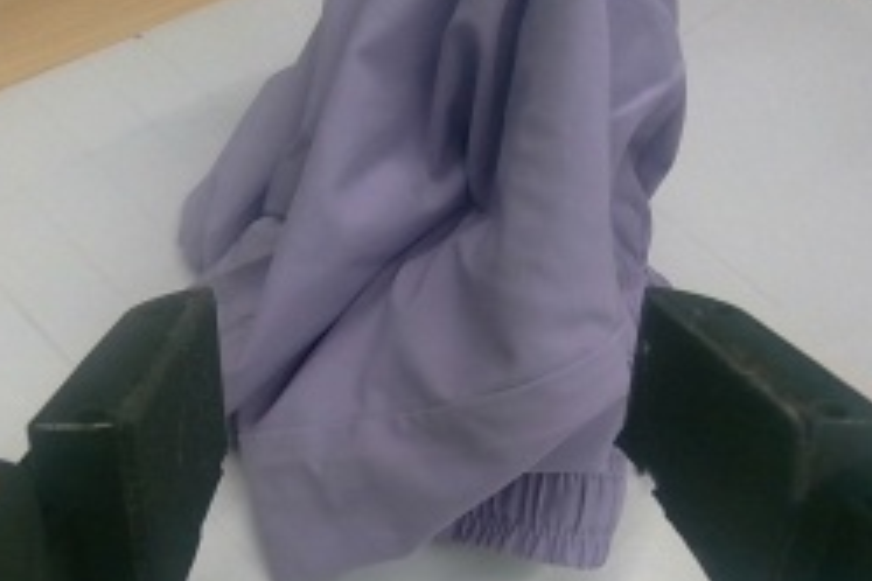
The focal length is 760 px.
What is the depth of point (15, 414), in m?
0.244
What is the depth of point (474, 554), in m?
0.248
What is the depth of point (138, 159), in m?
0.305
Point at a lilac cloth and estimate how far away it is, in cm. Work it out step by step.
Pixel: (418, 218)
Edges: (204, 281), (646, 281)
Apparent size = 646 - 204 = 442 px
Actual size: about 14.2 cm
Distance from the camera = focal length * actual size / apparent size = 760 * 14.2 / 442 = 24.4 cm
